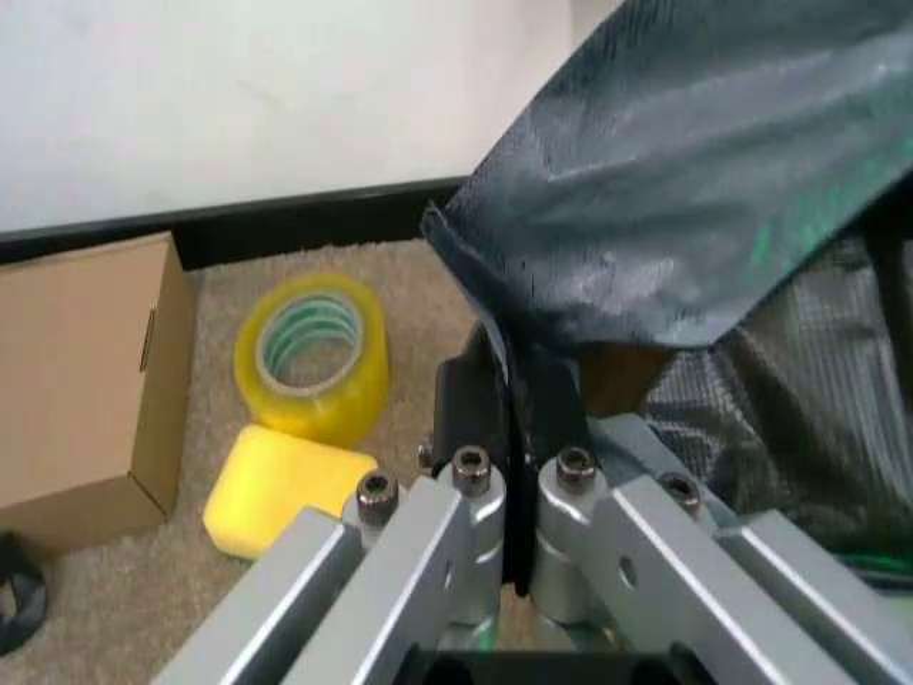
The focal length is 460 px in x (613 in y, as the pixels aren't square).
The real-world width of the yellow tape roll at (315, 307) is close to 12.3 centimetres.
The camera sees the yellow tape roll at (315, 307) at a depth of 40.7 centimetres.
